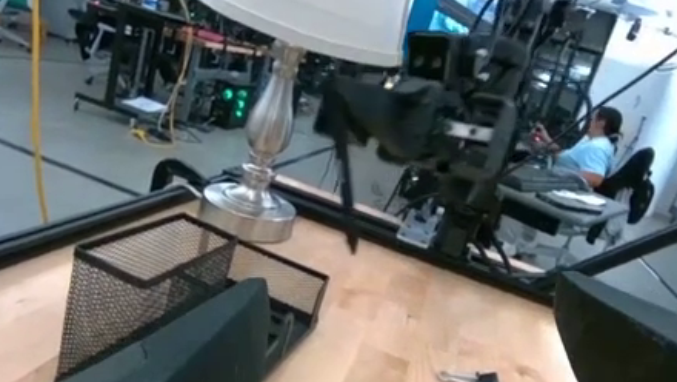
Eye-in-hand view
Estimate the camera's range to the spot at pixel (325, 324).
0.48 m
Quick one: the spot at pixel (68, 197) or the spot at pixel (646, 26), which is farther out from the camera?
the spot at pixel (646, 26)
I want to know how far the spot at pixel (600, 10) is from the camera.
4.36 m
